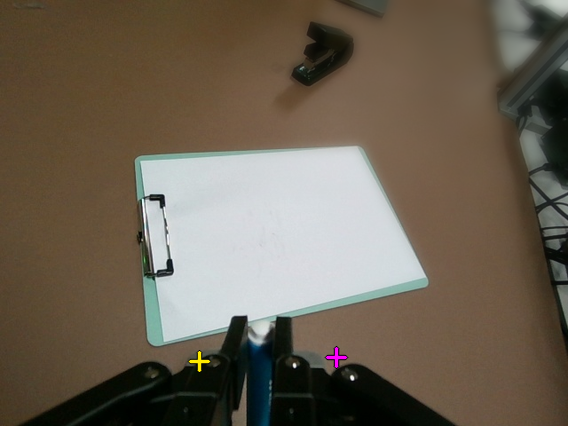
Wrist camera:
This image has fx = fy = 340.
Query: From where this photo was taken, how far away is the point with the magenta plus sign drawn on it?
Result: 33.0cm
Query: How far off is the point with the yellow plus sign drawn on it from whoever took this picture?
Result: 12.0cm
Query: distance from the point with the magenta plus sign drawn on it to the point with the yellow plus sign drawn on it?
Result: 24.1cm
